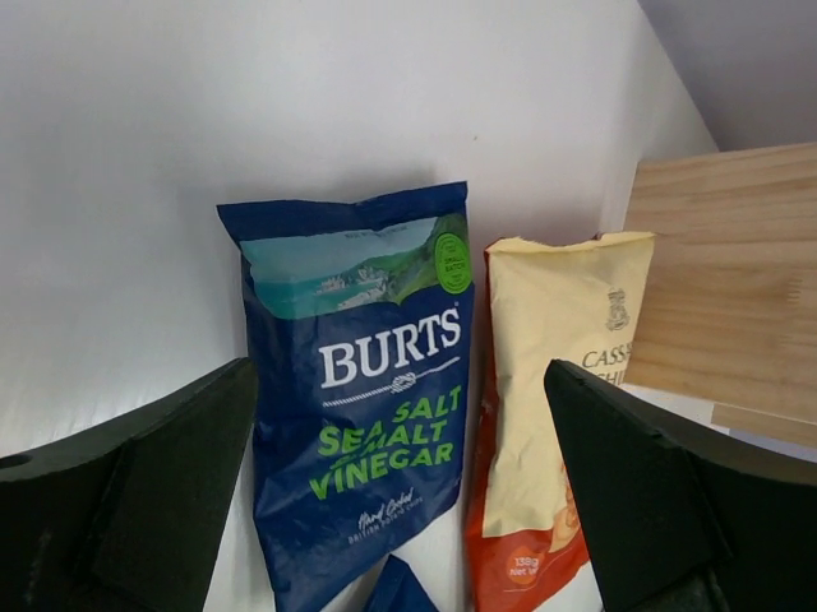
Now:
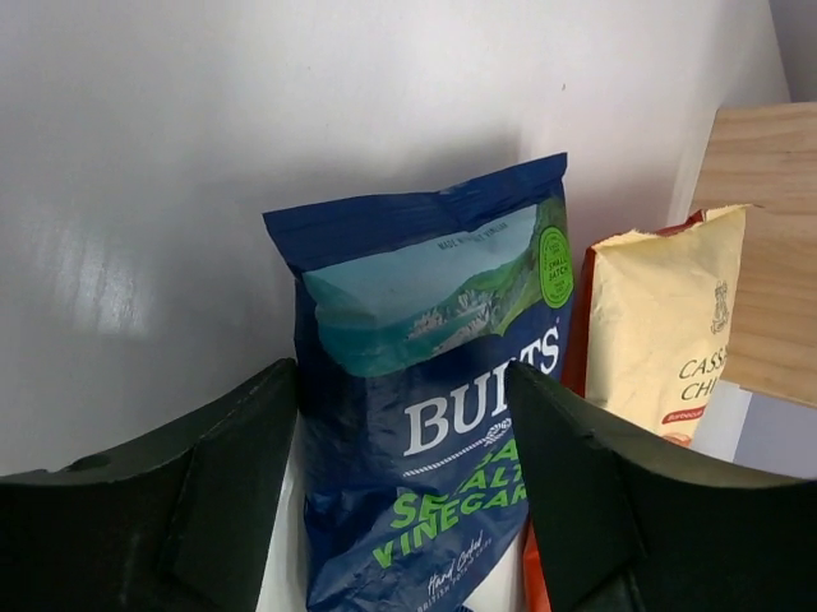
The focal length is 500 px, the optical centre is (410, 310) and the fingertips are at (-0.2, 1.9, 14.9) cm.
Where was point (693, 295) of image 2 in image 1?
[584, 295]
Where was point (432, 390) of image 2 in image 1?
[339, 336]
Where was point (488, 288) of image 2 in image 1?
[384, 268]
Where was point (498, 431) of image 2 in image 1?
[403, 382]
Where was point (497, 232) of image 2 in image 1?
[396, 232]
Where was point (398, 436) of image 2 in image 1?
[316, 370]
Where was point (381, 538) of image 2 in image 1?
[313, 466]
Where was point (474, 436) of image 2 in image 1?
[380, 382]
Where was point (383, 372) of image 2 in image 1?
[299, 316]
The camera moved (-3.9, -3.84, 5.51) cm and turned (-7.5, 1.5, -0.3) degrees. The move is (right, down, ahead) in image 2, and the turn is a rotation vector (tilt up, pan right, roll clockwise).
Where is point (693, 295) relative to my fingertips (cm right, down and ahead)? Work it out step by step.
Same point in image 1: (584, 295)
Lens distortion: small
Corrected for the turn = (584, 295) rotated by (7.5, -1.5, 0.3) degrees = (572, 230)
Parallax in x = 572 − 693 = -121 px
Pixels from centre = 572 − 410 = 162 px
Depth = (focal length × move right − pixels from centre × move ahead) / parallax = (500 × (-3.9) − 162 × 5.51) / (-121) = (-1950 − 892.62) / (-121) = -2842.62 / (-121) = 23.5 cm
Right of the camera ≈ 13.5 cm
Down from the camera ≈ -0.7 cm
Offset = (right, down, depth) − fingertips = (13.5, -0.7, 23.5) − (-0.2, 1.9, 14.9) = (13.7, -2.6, 8.6) cm
If I closed now, would that point be between the fingertips? no
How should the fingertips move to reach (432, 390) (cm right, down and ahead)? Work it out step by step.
Same point in image 1: (339, 336)
Lens distortion: small
Corrected for the turn = (339, 336) rotated by (7.5, -1.5, 0.3) degrees = (325, 270)
Parallax in y = 270 − 390 = -120 px
Pixels from centre = 270 − 310 = -40 px
Depth = (focal length × move down − pixels from centre × move ahead) / parallax = (500 × (-3.84) − (-40) × 5.51) / (-120) = (-1920 − (-220.4)) / (-120) = -1699.6 / (-120) = 14.2 cm
Right of the camera = (x − centre x) × depth / focal length = (432 − 410) × 14.2 / 500 = 0.6 cm
Down from the camera = (y − centre y) × depth / focal length = (390 − 310) × 14.2 / 500 = 2.3 cm
Offset = (right, down, depth) − fingertips = (0.6, 2.3, 14.2) − (-0.2, 1.9, 14.9) = (0.8, 0.4, -0.7) cm
If I closed now, would that point be between the fingertips? yes
